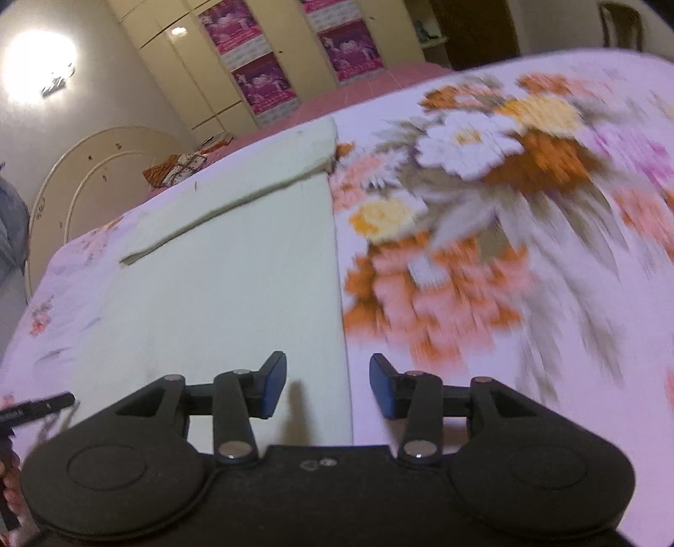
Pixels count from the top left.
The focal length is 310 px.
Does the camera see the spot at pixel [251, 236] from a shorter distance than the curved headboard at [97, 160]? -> Yes.
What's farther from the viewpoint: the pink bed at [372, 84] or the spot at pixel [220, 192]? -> The pink bed at [372, 84].
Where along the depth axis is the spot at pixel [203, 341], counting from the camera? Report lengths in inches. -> Approximately 10.0 inches.
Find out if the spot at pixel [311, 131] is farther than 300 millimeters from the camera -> Yes.
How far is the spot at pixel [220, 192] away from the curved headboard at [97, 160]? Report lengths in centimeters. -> Approximately 154.1 centimeters.
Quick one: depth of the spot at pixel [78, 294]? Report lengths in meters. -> Approximately 0.492 meters.
